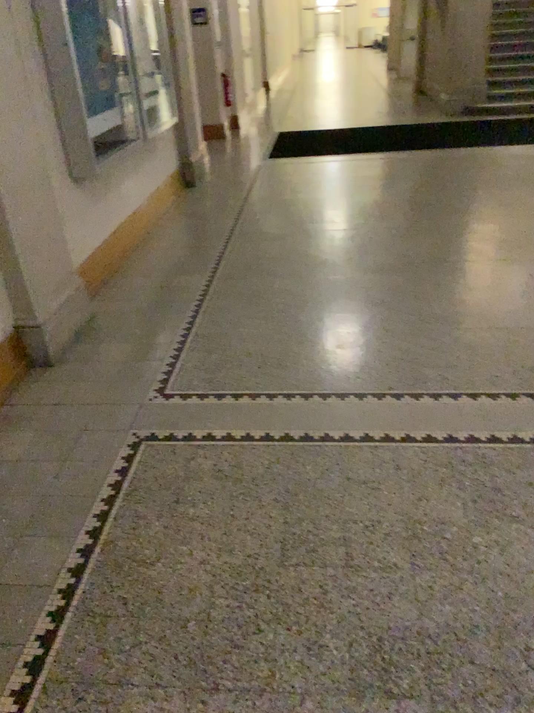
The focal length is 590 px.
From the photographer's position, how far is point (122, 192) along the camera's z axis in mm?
4688

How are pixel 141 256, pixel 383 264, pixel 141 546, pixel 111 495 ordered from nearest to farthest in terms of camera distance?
1. pixel 141 546
2. pixel 111 495
3. pixel 383 264
4. pixel 141 256

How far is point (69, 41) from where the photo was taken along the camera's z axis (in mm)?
3613

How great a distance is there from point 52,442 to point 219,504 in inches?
32.8

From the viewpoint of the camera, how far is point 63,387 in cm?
287

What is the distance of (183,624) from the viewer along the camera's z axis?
167 centimetres

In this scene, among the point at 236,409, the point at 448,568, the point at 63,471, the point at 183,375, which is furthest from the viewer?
the point at 183,375

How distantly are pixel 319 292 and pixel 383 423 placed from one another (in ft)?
4.63

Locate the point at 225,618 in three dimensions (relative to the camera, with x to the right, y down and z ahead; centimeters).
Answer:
(-12, 77, 168)

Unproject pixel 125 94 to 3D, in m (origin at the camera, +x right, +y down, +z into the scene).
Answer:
(-1.08, -1.94, 4.51)

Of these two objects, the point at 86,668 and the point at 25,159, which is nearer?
the point at 86,668

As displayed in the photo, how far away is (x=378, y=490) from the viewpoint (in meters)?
2.11

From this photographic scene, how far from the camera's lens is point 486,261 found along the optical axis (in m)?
3.99

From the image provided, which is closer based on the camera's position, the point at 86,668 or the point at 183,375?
the point at 86,668

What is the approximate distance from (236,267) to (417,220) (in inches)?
64.5

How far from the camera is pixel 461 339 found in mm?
3055

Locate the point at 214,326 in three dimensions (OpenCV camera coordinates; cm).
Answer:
(-29, -13, 336)

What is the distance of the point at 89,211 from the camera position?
13.6 feet

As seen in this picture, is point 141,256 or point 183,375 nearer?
point 183,375

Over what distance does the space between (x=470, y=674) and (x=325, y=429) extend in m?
1.10

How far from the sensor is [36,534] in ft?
6.60

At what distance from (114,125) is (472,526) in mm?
3772

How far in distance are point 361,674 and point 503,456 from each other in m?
1.04
